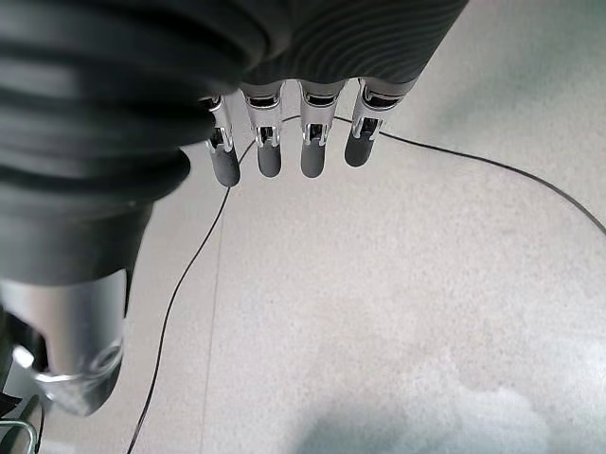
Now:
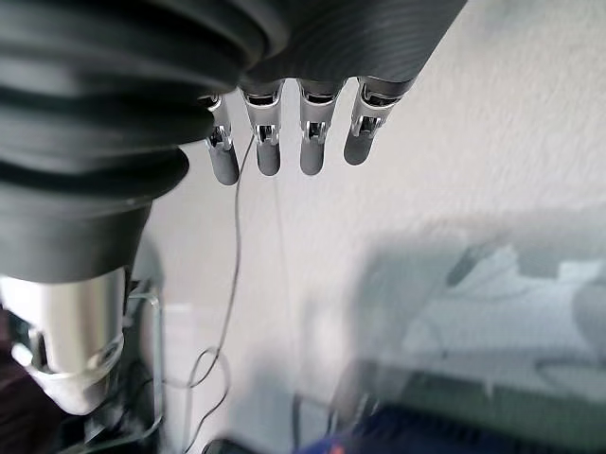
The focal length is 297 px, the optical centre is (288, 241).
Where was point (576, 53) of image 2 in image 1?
[506, 244]
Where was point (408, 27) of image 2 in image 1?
on the gripper
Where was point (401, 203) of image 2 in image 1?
[345, 361]
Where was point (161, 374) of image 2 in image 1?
out of view
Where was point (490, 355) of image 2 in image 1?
out of view
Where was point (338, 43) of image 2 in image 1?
on the gripper
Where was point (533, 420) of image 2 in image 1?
out of view
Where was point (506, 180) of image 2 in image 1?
[451, 357]
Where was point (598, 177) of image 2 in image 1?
[542, 373]
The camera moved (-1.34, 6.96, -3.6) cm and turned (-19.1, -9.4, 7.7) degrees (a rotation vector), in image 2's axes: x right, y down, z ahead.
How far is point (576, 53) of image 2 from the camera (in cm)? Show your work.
Match in image 1: (506, 244)
Lens distortion: too large to triangulate
Estimated depth ≈ 34.7 cm
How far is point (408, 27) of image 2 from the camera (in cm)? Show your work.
Match in image 1: it moves with the camera, so can't triangulate
Estimated depth ≈ 7.3 cm
